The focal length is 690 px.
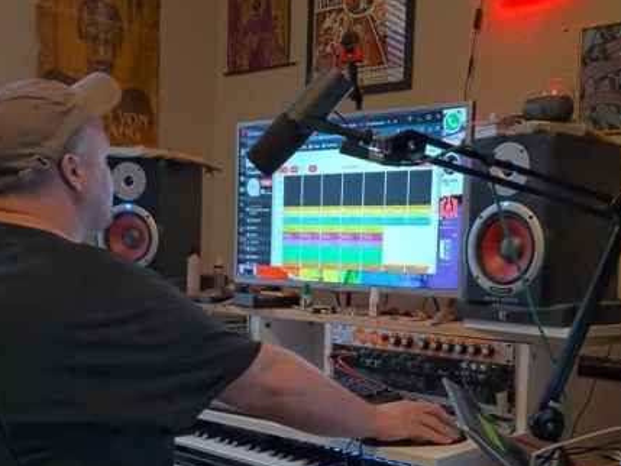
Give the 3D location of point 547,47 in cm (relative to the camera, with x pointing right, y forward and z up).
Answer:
(62, 176, 48)

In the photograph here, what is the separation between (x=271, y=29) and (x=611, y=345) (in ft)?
5.02

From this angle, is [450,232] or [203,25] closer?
[450,232]

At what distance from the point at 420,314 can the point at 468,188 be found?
38 cm

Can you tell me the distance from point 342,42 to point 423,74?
0.26 meters

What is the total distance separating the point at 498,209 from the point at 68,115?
801 mm

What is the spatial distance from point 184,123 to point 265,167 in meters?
1.63

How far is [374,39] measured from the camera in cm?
211

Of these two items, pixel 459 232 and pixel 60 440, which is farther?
pixel 459 232

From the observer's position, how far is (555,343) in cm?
132

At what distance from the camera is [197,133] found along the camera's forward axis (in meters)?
2.60

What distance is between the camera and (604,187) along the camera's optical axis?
4.45ft

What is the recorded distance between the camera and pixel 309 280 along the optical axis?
1797mm

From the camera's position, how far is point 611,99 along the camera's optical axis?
1631 mm

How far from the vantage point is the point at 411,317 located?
1.61 meters

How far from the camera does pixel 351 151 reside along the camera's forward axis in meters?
1.03

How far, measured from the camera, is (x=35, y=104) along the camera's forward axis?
1.22 meters

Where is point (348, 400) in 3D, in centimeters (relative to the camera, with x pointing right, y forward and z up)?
(7, 120, -29)

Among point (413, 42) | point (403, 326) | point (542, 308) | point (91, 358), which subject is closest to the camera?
point (91, 358)

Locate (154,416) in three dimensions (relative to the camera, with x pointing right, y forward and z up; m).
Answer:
(-0.23, 1.05, -0.27)

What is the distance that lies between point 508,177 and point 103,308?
771 millimetres

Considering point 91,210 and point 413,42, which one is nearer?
point 91,210

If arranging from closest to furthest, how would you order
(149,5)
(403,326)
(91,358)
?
(91,358), (403,326), (149,5)
